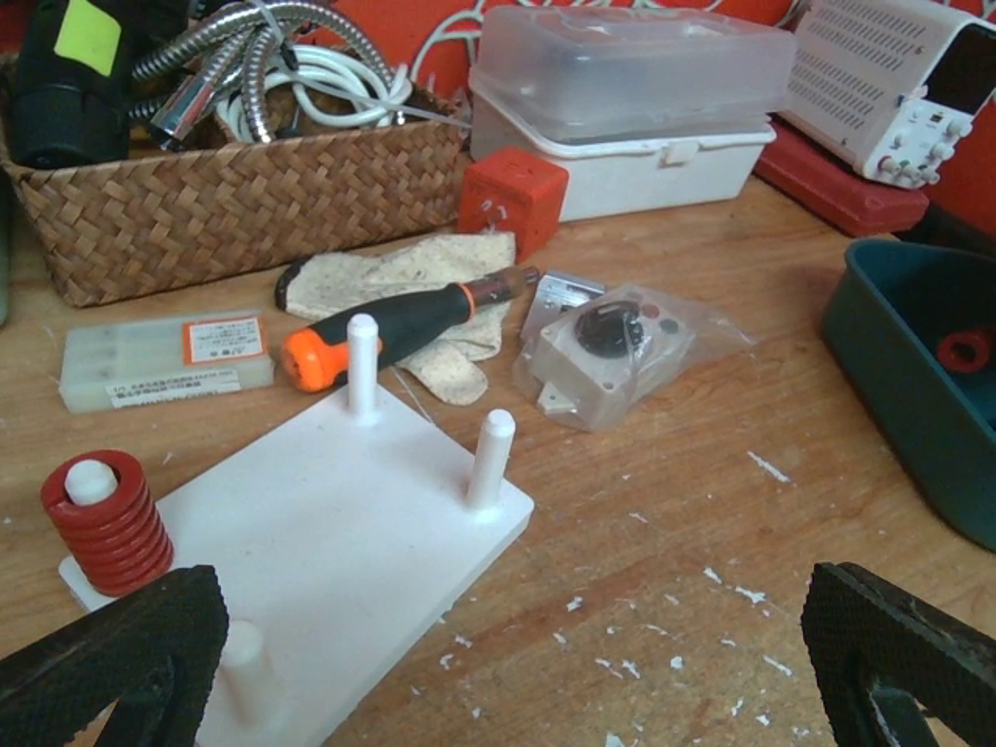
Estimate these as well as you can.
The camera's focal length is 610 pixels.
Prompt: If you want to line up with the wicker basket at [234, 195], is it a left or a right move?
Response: left

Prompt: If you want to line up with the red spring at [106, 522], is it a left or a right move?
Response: left

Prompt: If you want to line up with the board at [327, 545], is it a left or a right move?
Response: left

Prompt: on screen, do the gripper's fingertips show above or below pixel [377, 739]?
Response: above

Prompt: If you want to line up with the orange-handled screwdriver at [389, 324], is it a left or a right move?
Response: left

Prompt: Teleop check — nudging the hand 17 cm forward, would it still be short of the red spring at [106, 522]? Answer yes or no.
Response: no

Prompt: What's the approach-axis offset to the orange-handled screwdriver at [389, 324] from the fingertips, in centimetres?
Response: ~24.0 cm

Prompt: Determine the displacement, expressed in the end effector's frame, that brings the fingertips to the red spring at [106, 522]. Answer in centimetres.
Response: 13.5 cm left, 5.6 cm down, 8.6 cm forward

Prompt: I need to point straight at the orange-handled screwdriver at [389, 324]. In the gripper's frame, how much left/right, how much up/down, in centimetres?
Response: 6.8 cm left, 4.4 cm down

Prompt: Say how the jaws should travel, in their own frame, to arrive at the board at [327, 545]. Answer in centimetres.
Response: 7.9 cm left, 10.2 cm down, 12.9 cm forward

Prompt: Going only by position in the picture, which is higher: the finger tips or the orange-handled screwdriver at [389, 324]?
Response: the orange-handled screwdriver at [389, 324]

